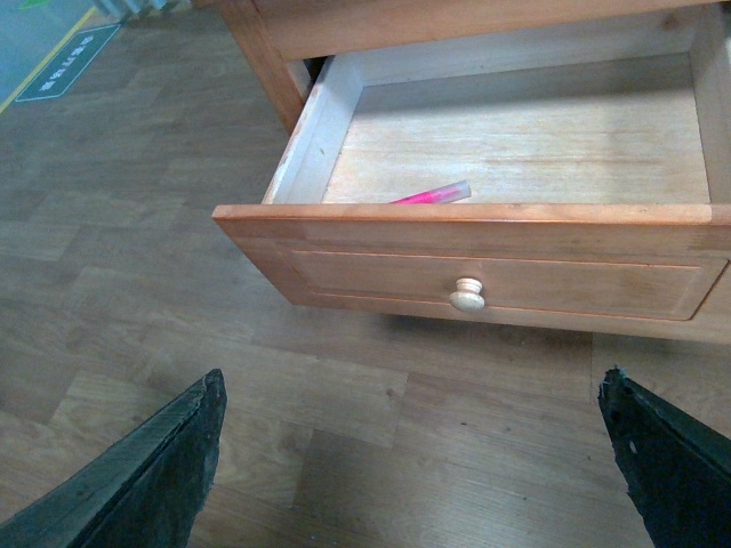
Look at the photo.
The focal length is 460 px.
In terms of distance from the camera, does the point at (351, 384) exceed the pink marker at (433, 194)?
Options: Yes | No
Yes
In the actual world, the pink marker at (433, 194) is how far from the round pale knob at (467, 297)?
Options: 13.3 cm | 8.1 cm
13.3 cm
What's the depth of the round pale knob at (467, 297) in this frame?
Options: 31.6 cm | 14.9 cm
31.6 cm
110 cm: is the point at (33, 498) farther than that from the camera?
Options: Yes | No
No
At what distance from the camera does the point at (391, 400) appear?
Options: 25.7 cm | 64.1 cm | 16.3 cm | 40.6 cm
64.1 cm
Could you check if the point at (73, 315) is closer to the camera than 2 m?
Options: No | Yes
Yes
